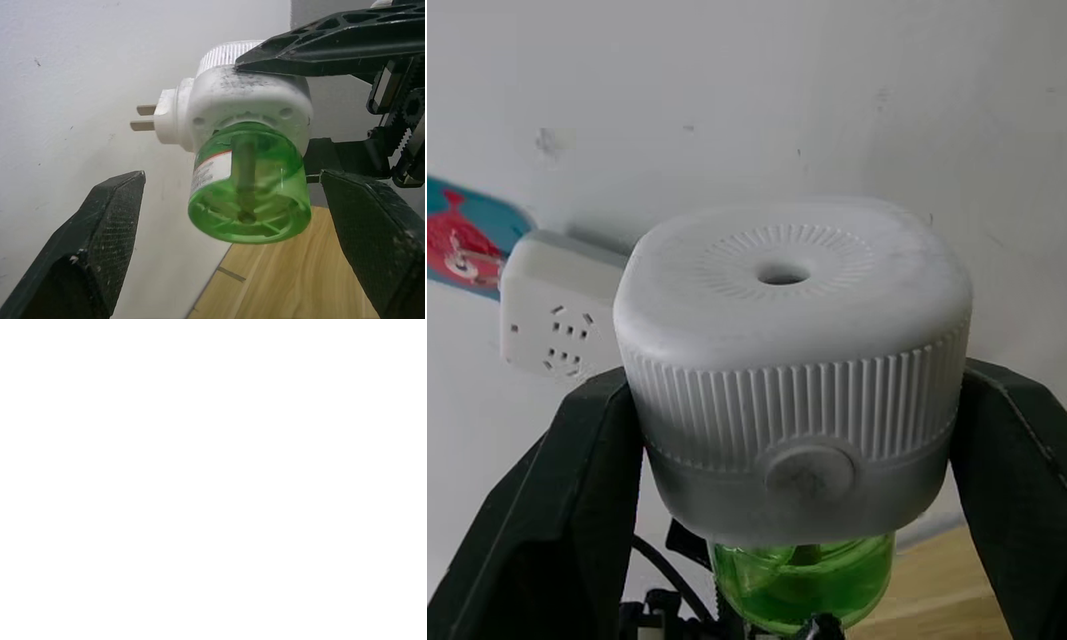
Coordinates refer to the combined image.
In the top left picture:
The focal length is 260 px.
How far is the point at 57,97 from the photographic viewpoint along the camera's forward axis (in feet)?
0.50

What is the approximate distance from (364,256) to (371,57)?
2.44 inches

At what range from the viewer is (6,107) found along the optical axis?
130 mm

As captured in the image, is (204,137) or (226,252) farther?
(226,252)

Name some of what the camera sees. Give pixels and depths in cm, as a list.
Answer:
- green bottle (249, 189): 8.4 cm

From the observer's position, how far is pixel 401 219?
0.06 metres

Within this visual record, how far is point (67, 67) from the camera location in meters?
0.16

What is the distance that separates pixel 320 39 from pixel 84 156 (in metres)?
0.15

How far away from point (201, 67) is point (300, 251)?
0.39 m

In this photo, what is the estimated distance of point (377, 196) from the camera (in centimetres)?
7.0

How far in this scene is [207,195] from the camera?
8.8 cm

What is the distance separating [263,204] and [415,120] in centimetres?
7.5

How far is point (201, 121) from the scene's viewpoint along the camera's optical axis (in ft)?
0.32

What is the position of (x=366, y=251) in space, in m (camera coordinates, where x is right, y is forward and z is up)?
(0.043, 0.073, -0.026)

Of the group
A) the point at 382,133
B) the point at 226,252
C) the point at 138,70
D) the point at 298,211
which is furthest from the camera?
the point at 226,252

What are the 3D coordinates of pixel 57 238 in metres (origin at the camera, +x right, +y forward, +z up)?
(-0.037, 0.062, -0.019)

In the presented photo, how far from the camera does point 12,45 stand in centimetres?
12.9

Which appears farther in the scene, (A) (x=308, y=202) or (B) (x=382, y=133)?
(B) (x=382, y=133)
